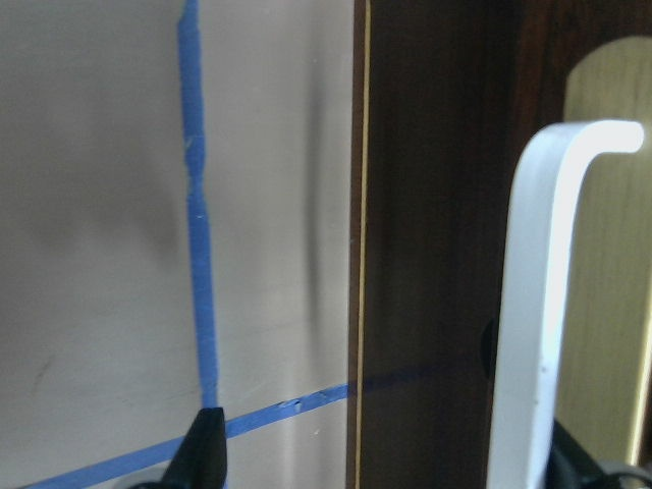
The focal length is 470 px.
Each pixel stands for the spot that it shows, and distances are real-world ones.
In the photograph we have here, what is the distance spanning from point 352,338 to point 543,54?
188mm

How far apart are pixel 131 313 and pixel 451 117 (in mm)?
165

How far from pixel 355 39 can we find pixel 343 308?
0.153 meters

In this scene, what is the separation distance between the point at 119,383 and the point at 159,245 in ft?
0.219

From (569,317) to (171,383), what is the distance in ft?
0.593

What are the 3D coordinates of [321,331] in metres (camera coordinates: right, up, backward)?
(-0.005, -0.051, -0.276)

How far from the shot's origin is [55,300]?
7.83 inches

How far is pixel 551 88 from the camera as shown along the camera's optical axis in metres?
0.154

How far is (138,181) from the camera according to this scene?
20.9 centimetres

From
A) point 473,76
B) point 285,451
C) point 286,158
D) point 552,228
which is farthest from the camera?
point 285,451

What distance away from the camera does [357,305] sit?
11.19 inches

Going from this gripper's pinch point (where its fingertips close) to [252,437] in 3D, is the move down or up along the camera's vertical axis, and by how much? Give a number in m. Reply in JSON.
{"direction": "down", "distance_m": 0.049}

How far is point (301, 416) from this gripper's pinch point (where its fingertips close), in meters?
0.127

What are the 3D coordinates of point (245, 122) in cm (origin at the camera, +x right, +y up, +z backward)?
(-4.2, 5.9, -23.1)

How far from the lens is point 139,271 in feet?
0.706

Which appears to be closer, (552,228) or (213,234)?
(552,228)

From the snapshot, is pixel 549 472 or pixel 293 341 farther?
pixel 293 341

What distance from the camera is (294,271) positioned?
259 mm

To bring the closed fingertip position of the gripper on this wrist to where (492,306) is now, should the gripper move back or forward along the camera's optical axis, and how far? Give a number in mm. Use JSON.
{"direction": "forward", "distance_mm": 27}

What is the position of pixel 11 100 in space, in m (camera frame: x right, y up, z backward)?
(-0.123, 0.055, -0.180)

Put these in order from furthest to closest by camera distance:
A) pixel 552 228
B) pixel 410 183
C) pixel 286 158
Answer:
pixel 286 158 > pixel 410 183 > pixel 552 228

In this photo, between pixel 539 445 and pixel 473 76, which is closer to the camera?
pixel 539 445

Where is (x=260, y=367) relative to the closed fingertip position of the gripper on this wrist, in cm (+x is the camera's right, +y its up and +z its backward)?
(-5.0, -0.9, -9.6)

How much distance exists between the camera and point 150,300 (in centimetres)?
22.0

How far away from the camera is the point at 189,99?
0.708 feet

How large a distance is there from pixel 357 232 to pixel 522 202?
16.5 centimetres

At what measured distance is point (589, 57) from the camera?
0.470ft
